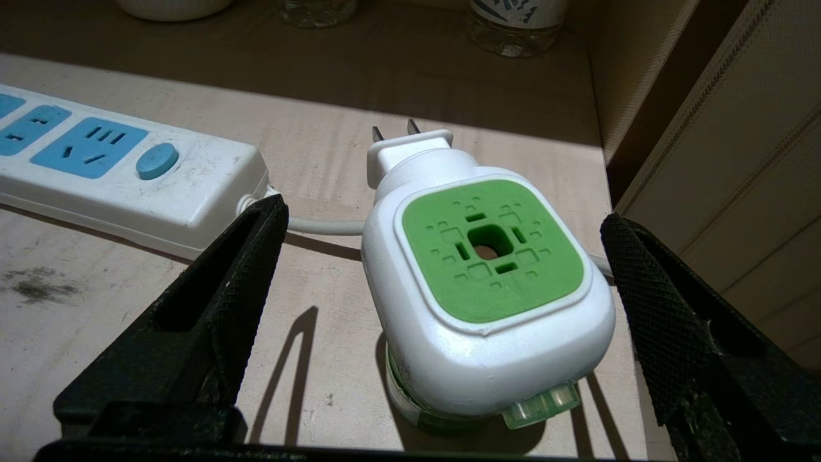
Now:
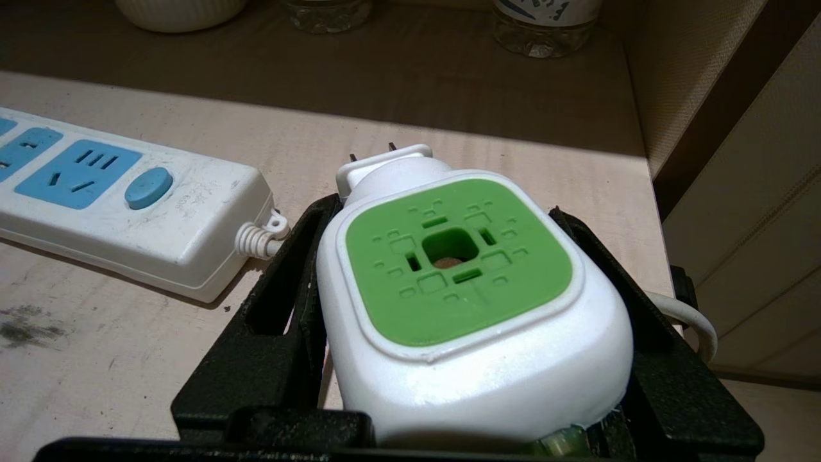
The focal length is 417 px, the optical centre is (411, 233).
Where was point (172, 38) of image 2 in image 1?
[164, 27]
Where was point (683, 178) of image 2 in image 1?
[631, 164]
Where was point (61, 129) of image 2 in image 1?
[69, 108]
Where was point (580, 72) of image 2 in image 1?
[546, 71]
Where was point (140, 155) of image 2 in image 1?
[146, 132]
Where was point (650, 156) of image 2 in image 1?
[605, 146]
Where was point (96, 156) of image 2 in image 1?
[105, 132]
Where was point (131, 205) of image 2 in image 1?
[141, 176]
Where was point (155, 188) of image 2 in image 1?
[164, 161]
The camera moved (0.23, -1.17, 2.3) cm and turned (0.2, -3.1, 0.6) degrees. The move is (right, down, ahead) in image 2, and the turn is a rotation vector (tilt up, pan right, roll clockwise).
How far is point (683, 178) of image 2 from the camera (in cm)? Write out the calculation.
Same point in image 1: (631, 164)
Lens distortion: small
With the camera's turn undone = (631, 164) rotated by (-0.2, 3.1, -0.6) degrees = (660, 161)
Parallax in x = 660 - 683 = -23 px
Pixels from centre = 660 - 411 = 249 px
Depth = (focal length · move right - pixels from centre · move ahead) / parallax = (417 · 0.23 - 249 · 2.3) / (-23) = (95.91 - 572.7) / (-23) = -476.79 / (-23) = 20.7 cm
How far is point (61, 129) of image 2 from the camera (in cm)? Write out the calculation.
Same point in image 1: (69, 108)
Lens distortion: small
With the camera's turn undone = (69, 108) rotated by (-0.2, 3.1, -0.6) degrees = (104, 118)
Parallax in x = 104 - 61 = 43 px
Pixels from centre = 104 - 411 = -307 px
Depth = (focal length · move right - pixels from centre · move ahead) / parallax = (417 · 0.23 - (-307) · 2.3) / 43 = (95.91 - (-706.1)) / 43 = 802.01 / 43 = 18.7 cm
